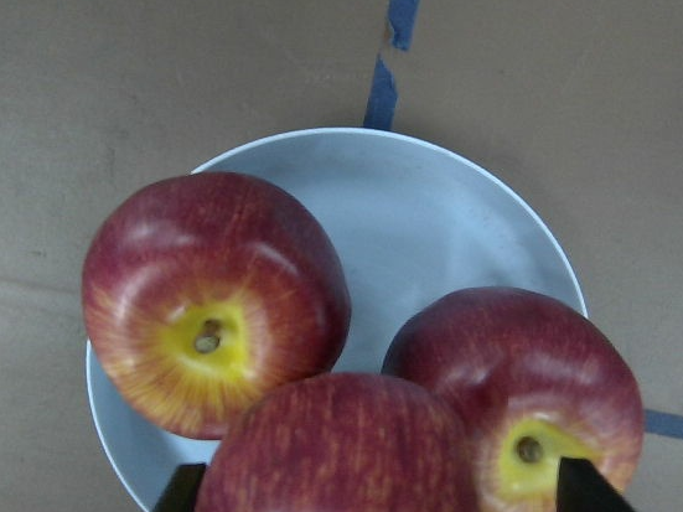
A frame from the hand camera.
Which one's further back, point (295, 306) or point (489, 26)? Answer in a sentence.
When point (295, 306) and point (489, 26) are compared by camera distance, the farther is point (489, 26).
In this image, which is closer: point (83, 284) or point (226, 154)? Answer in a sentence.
In the comparison between point (83, 284) and point (226, 154), the closer to the camera is point (83, 284).
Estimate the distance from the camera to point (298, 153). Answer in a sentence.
Seen from the camera, point (298, 153) lies at a depth of 7.7 in.
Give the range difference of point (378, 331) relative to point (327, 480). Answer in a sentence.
With point (327, 480) set to zero depth, point (378, 331) sits at 4.5 in.
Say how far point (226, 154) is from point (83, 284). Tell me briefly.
Straight-line distance, point (226, 154) to point (83, 284): 2.4 in.
